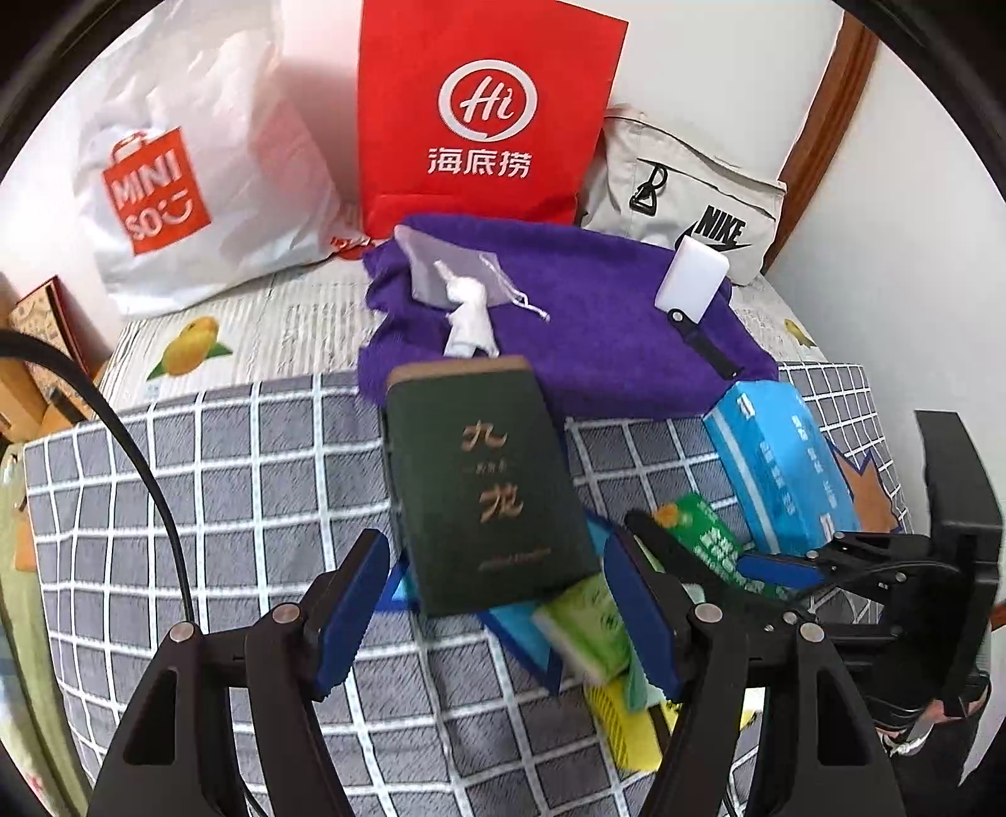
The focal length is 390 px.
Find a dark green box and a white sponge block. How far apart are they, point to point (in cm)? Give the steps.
Dark green box: at (485, 478), depth ≈ 16.5 cm
White sponge block: at (692, 280), depth ≈ 31.7 cm
Difference in the image plane ≈ 25.7 cm
Depth difference = 31.7 − 16.5 = 15.2 cm
Total distance = √(difference in the image plane² + depth difference²) = √(25.7² + 15.2²) = 29.9 cm
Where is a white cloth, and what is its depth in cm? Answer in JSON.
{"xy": [466, 296], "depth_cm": 27.8}
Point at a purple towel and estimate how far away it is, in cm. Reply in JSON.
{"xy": [598, 327], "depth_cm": 31.8}
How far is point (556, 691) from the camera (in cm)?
17.1
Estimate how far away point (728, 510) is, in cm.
25.3
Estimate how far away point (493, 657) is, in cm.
17.9
